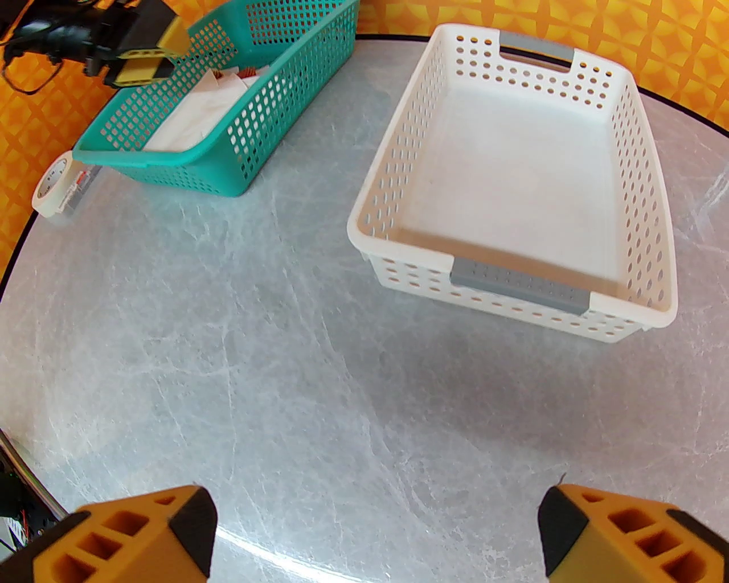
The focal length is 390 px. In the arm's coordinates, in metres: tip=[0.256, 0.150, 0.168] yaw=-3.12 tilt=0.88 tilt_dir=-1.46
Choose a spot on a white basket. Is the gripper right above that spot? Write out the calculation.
White basket: pixel (512, 195)
Spot straight below the gripper: (404, 481)
Error right in the image ≈ 0.105 m
Error up in the image ≈ 0.222 m
Image right, in the arm's axes = (cos(yaw), sin(yaw)) = (cos(-3.12), sin(-3.12)) = (-1.000, -0.022)
Image up, in the arm's axes = (-sin(yaw), cos(yaw)) = (0.022, -1.000)
Move = error right × image right + error up × image up = 0.105 × (-1.000, -0.022) + 0.222 × (0.022, -1.000) = (-0.100, -0.224) m
New position = tip + move = (0.256, 0.150) + (-0.100, -0.224) = (0.156, -0.074) m
Length of the move = √((-0.100)² + (-0.224)²) = 0.245 m
Lined up (within 0.02 m)? 0.245 ≥ 0.02, so no
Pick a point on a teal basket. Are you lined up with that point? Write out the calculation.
Teal basket: pixel (304, 39)
Spot straight below the gripper: (404, 481)
Error right in the image ≈ -0.067 m
Error up in the image ≈ 0.359 m
Image right, in the arm's axes = (cos(yaw), sin(yaw)) = (cos(-3.12), sin(-3.12)) = (-1.000, -0.022)
Image up, in the arm's axes = (-sin(yaw), cos(yaw)) = (0.022, -1.000)
Move = error right × image right + error up × image up = -0.067 × (-1.000, -0.022) + 0.359 × (0.022, -1.000) = (0.075, -0.358) m
New position = tip + move = (0.256, 0.150) + (0.075, -0.358) = (0.331, -0.208) m
Length of the move = √(0.075² + (-0.358)²) = 0.366 m
Lined up (within 0.02 m)? 0.366 ≥ 0.02, so no
